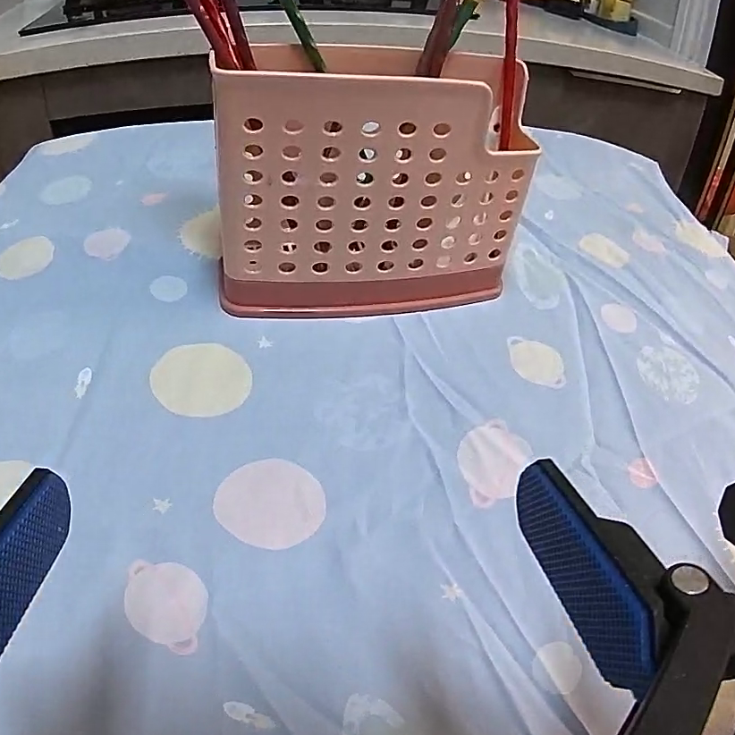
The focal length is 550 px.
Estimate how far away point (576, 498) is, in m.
0.091
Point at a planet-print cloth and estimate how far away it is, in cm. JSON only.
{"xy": [294, 655], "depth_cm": 18.0}
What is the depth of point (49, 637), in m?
0.177
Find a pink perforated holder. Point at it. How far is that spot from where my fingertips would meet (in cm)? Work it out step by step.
Where the fingertips would meet: pixel (287, 449), depth ≈ 13.1 cm
Pink perforated holder: pixel (364, 191), depth ≈ 27.9 cm
Forward = object depth − fingertip depth = 27.9 − 13.1 = 14.8 cm
Right of the fingertips ≈ 4.0 cm
Down from the fingertips ≈ -9.4 cm
Distance = √(forward² + right² + down²) = √(14.8² + 4.0² + (-9.4)²) = 18.0 cm
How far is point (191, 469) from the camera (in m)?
0.244
